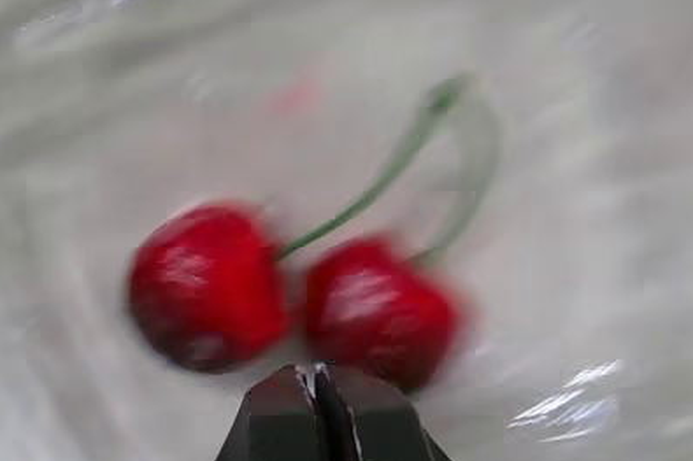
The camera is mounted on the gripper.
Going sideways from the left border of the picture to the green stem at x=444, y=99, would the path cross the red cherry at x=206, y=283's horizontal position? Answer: yes
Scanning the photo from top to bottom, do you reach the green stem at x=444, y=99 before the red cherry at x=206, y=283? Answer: yes
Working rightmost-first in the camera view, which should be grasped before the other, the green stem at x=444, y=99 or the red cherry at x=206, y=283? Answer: the green stem
